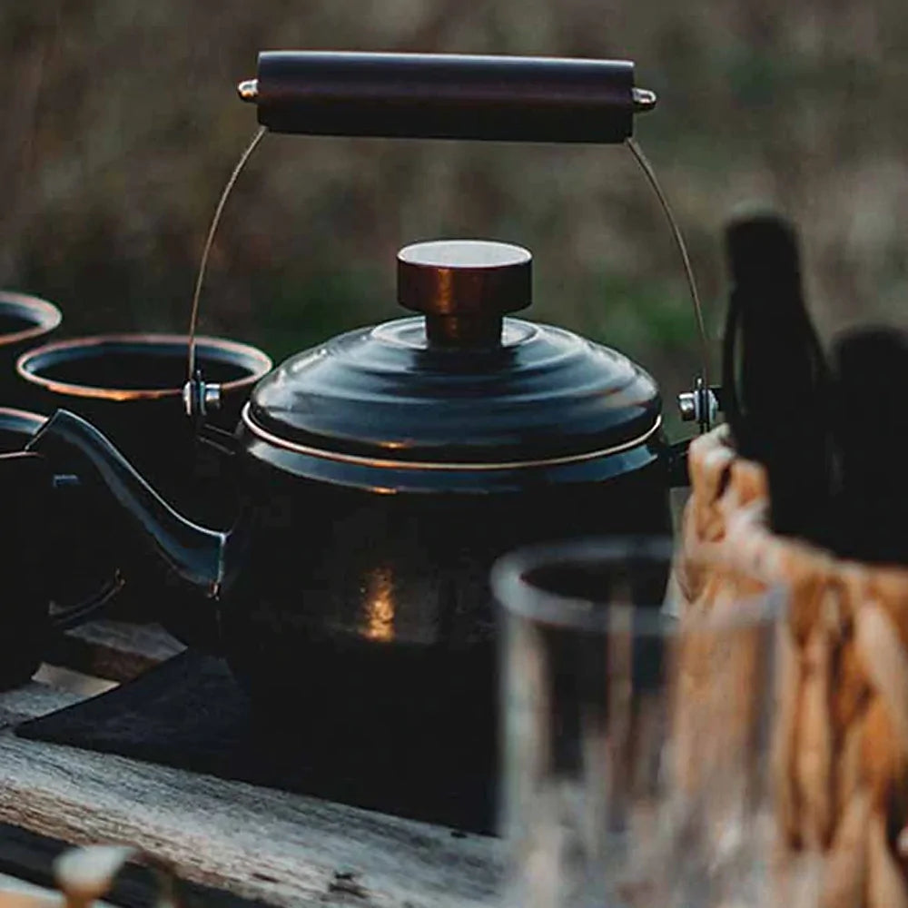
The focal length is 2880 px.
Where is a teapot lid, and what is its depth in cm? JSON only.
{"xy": [458, 374], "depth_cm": 96.4}
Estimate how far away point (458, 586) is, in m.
0.938
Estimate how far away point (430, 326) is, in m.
0.986
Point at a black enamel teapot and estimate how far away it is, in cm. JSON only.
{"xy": [405, 426], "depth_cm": 94.6}
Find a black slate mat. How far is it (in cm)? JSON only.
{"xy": [285, 745], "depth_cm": 99.7}
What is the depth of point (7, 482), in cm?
101.9
